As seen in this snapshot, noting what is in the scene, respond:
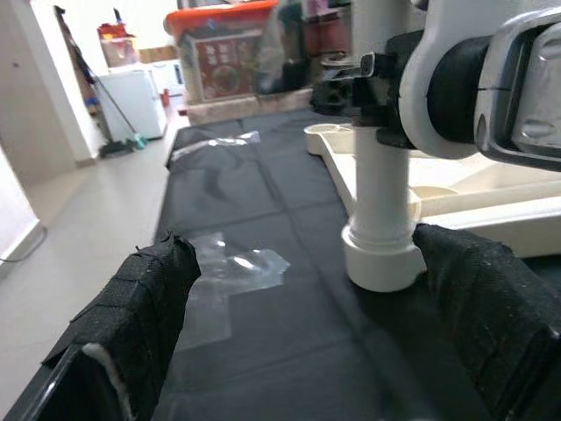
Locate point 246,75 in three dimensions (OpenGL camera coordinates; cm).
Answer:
(-11.6, 44.8, -119.2)

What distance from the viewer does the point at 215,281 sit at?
301 mm

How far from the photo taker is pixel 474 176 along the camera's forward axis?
378 mm

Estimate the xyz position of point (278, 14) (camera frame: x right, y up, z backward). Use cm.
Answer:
(-1.0, 63.6, -115.8)

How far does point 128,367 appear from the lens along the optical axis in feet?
0.21

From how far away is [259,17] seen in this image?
1138mm

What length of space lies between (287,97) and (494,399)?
1206 millimetres

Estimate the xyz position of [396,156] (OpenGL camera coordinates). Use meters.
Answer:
(0.072, 0.034, -0.225)

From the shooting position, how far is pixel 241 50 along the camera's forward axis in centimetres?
115.6

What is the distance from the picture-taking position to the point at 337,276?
0.29 m

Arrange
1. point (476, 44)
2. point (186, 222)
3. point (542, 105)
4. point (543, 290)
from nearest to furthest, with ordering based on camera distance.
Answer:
point (543, 290) → point (542, 105) → point (476, 44) → point (186, 222)

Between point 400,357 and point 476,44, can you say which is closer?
point 476,44

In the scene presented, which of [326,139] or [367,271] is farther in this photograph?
[326,139]

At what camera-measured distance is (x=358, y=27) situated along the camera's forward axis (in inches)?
8.06

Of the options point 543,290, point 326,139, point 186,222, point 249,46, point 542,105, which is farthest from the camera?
point 249,46

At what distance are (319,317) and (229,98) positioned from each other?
1.08 meters

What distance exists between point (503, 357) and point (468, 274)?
18mm

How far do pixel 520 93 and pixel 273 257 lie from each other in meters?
0.24

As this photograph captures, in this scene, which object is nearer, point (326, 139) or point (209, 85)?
point (326, 139)

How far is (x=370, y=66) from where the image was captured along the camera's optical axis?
0.18 m

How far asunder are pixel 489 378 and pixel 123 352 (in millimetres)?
71

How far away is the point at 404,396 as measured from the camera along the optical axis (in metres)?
0.19
